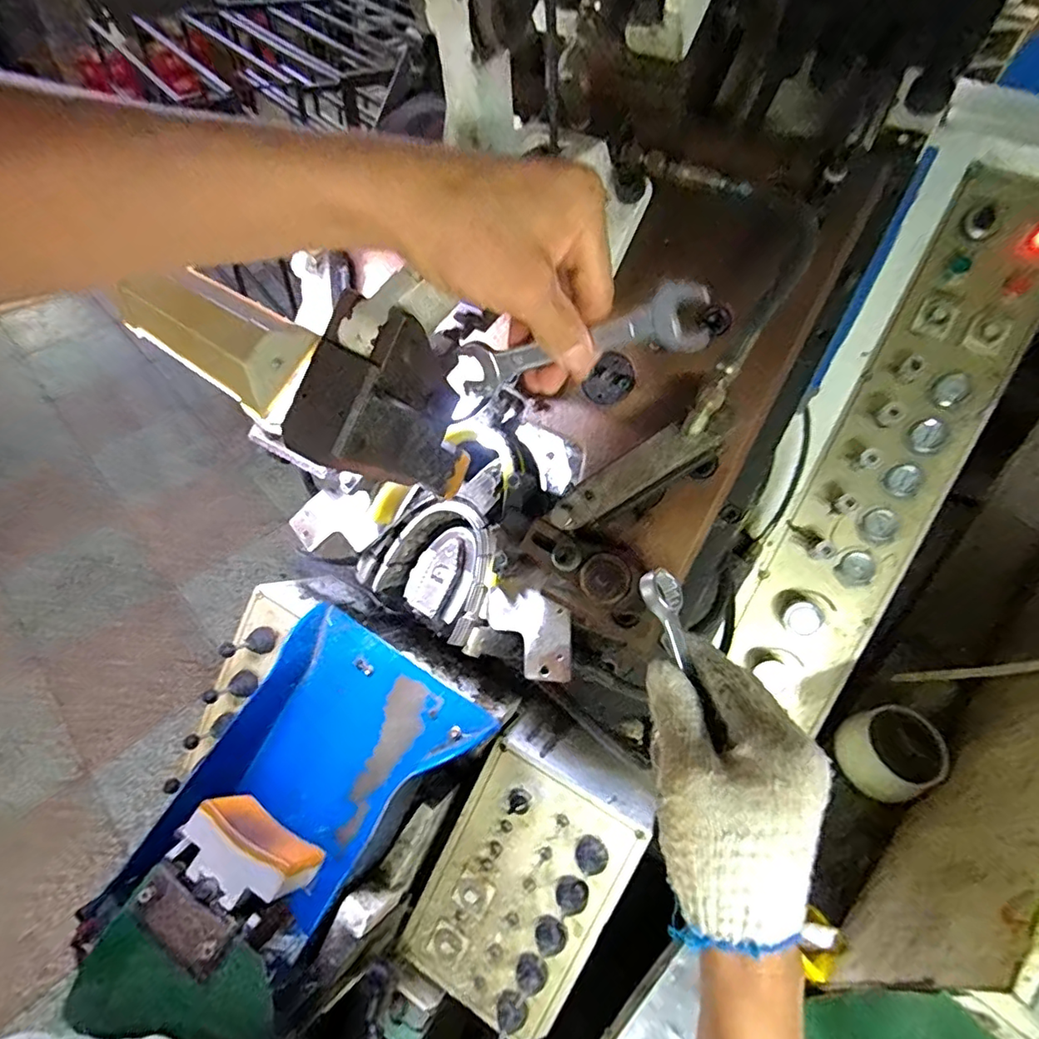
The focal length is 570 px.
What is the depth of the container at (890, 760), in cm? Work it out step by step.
Opposite edges: (832, 754), (950, 754)
Real size across the view: about 16.5 cm
Size in pixels = 950 - 832 = 118 px
Depth = focal length * real size / size in pixels = 570 * 16.5 / 118 = 79.7 cm
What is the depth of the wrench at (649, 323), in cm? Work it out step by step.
Opposite edges: (448, 376), (729, 311)
Real size across the view: about 16.0 cm
Size in pixels = sqrt((729 - 448)^2 + (376 - 311)^2) = 288 px
Depth = focal length * real size / size in pixels = 570 * 16.0 / 288 = 31.7 cm
